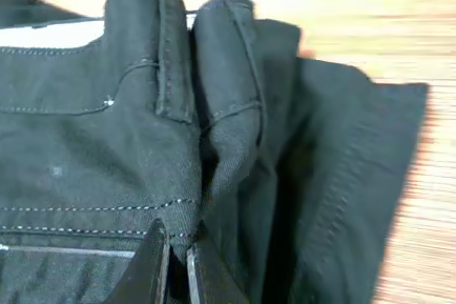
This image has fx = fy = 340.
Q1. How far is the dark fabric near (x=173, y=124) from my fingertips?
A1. 43 millimeters.

